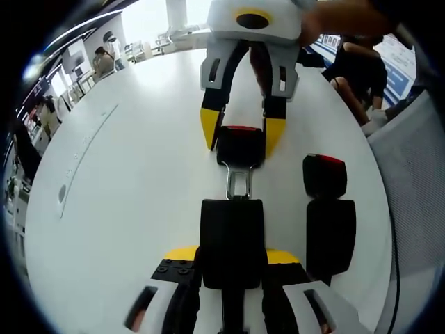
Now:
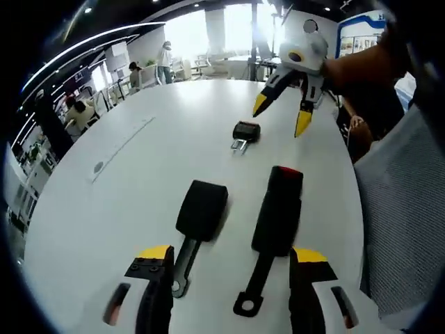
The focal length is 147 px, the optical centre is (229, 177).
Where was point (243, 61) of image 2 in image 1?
[207, 33]
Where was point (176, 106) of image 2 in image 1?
[141, 86]
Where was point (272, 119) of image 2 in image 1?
hidden
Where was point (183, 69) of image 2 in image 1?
[144, 52]
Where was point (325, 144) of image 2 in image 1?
[336, 116]
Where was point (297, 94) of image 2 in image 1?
hidden
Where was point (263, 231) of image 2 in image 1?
[321, 257]
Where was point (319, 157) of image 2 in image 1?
[337, 134]
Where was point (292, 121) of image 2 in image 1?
hidden
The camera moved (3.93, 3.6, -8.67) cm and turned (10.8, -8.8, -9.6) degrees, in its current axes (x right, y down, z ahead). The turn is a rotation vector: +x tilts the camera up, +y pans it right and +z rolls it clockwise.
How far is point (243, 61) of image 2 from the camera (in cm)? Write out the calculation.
Match in image 1: (207, 33)
Lens distortion: too large to triangulate
Depth: about 150.5 cm
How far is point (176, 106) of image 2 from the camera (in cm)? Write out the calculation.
Match in image 1: (141, 86)
Lens distortion: too large to triangulate
Depth: about 43.0 cm
